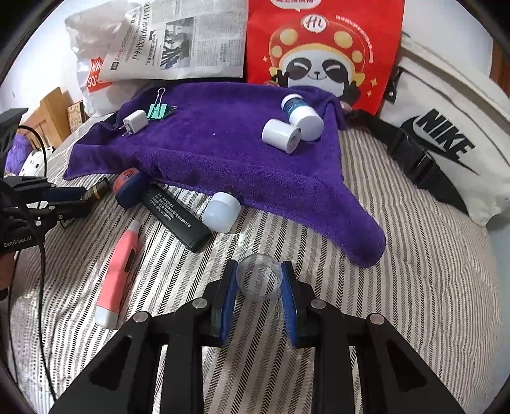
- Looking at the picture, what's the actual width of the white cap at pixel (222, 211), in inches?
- 0.9 in
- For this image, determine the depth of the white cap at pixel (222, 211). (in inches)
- 5.1 in, roughly.
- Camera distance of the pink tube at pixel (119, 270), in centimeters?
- Looks like 10.8 cm.
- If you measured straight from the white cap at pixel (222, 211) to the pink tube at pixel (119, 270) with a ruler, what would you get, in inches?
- Around 3.4 in, point to point.
